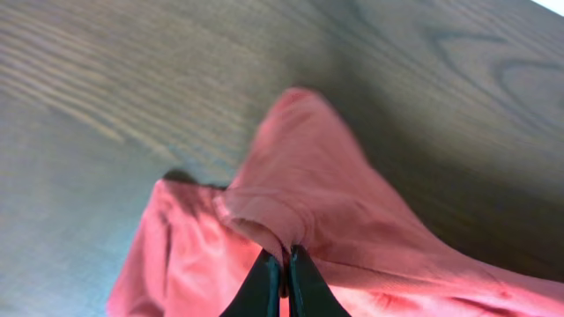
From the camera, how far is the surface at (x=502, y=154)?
About 13.3 inches from the camera.
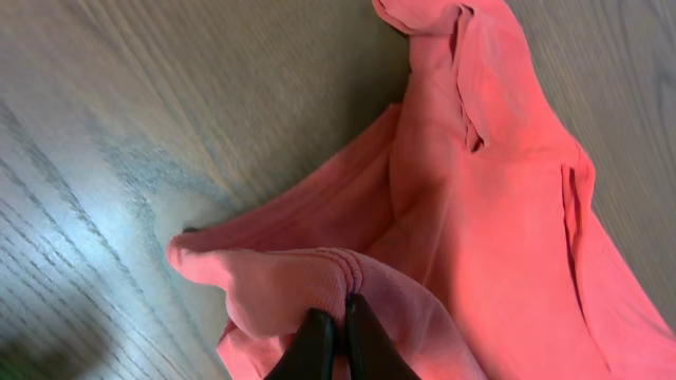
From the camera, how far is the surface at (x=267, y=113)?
About 9.3 inches from the camera.
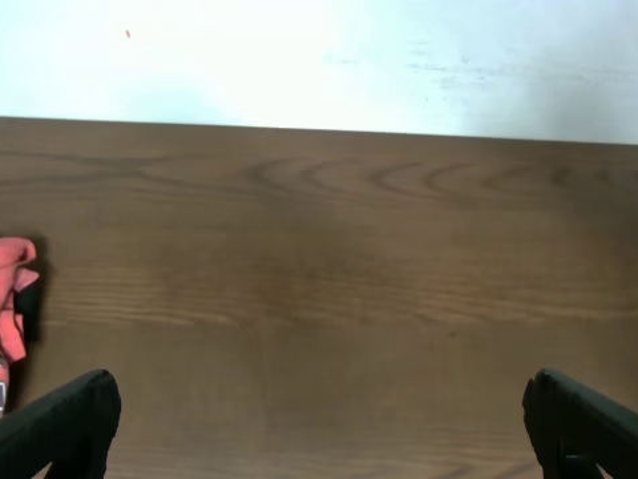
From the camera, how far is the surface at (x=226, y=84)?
About 26.5 inches from the camera.
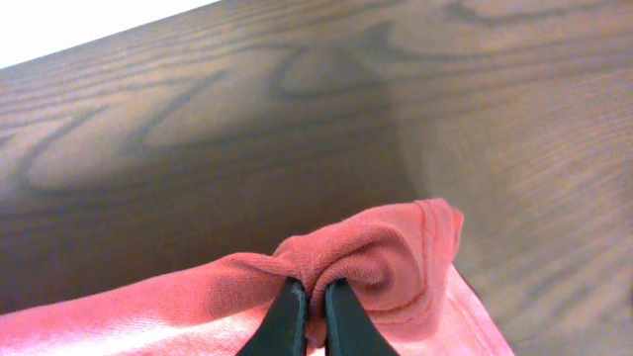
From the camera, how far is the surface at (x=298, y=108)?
About 10.9 inches from the camera.
